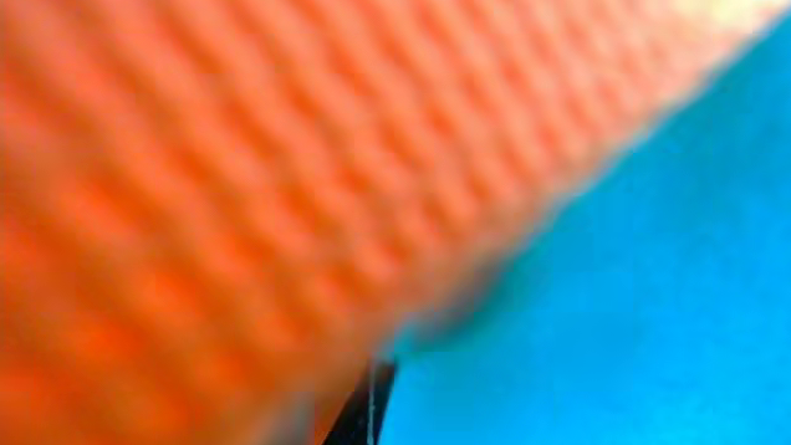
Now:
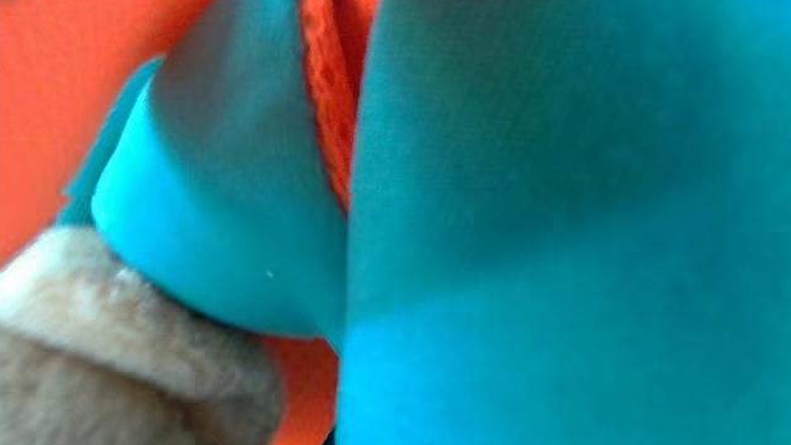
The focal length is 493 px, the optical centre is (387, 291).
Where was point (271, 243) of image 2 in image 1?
out of view
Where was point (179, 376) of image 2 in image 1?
out of view
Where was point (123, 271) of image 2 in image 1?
out of view
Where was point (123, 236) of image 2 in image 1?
out of view
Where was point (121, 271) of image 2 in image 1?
out of view
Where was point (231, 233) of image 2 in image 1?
out of view
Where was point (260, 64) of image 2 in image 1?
out of view
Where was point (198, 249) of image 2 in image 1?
out of view
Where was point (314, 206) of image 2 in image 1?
out of view
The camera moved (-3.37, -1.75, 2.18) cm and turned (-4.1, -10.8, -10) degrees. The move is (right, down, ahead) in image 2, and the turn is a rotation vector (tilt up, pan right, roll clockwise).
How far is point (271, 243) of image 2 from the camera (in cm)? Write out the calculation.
In image 1: out of view, so can't triangulate
Estimated depth ≈ 6.1 cm
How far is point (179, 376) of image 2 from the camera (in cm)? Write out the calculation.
In image 1: out of view, so can't triangulate
Estimated depth ≈ 6.3 cm
